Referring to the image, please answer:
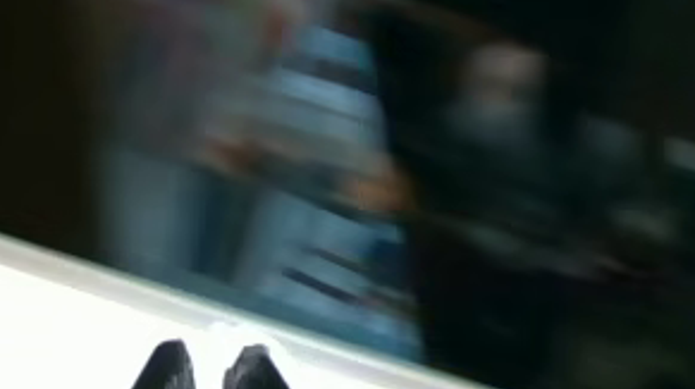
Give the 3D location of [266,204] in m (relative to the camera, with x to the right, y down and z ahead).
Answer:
(-0.059, 0.006, 0.556)

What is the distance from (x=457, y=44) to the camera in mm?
534

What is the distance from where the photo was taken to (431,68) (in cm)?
53.7

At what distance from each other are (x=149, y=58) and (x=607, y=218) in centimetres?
33.0

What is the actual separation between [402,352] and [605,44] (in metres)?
0.251

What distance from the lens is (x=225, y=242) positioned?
56.2cm

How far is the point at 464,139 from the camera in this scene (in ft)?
1.795

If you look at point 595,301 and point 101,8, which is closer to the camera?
point 101,8

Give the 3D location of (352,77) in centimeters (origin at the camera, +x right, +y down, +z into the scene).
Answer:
(0.2, -8.1, 53.7)

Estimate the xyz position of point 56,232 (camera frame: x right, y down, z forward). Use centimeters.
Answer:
(-21.7, 3.0, 56.0)

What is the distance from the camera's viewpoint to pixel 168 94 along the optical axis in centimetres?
53.9

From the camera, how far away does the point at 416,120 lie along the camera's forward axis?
544 mm

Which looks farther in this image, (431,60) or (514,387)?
(514,387)

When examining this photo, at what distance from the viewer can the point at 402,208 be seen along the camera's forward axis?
0.557m

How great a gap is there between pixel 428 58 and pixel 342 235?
13.6cm

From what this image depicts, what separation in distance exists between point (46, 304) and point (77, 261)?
0.039 m

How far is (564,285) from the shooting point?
1.867 feet

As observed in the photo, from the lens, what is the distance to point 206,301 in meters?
0.559

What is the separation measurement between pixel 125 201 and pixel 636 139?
13.85 inches

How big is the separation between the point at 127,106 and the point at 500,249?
0.278 m
